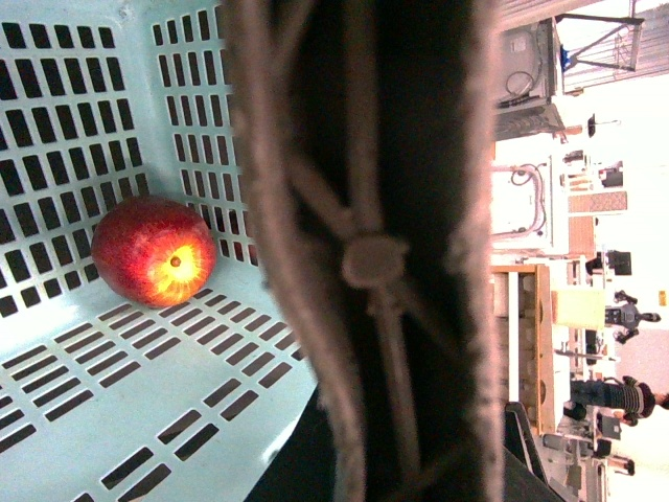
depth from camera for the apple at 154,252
0.266 m.
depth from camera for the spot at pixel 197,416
0.226 m.
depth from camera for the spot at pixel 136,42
0.281 m.
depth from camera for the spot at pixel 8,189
0.252 m.
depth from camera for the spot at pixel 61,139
0.267 m.
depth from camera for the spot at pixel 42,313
0.282 m.
